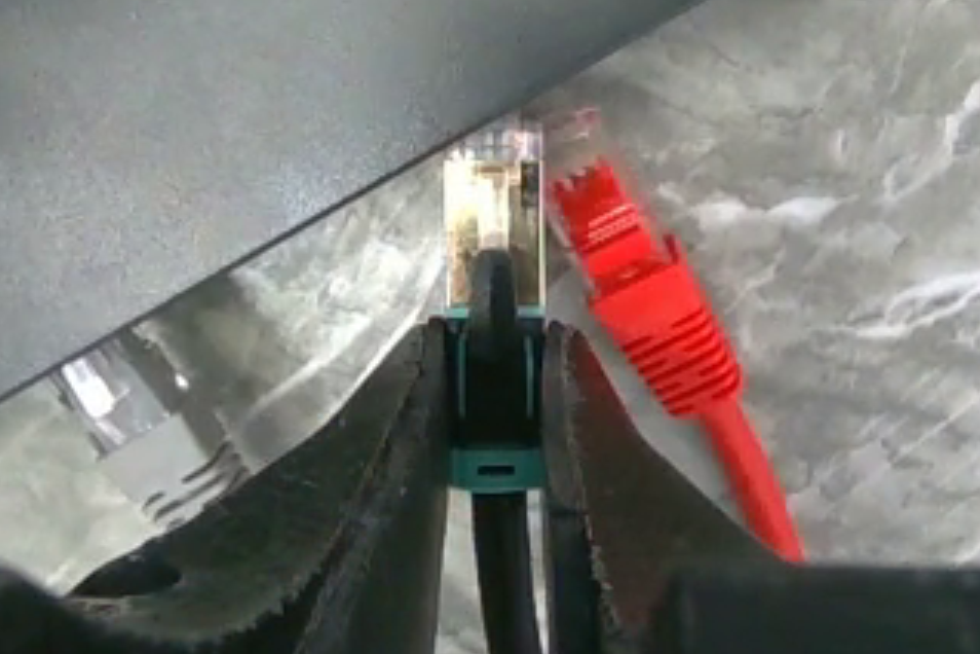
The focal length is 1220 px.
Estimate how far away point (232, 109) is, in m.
0.135
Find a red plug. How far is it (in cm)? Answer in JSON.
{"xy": [648, 300], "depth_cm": 15.8}
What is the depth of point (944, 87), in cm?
15.8
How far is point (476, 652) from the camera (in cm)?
18.0
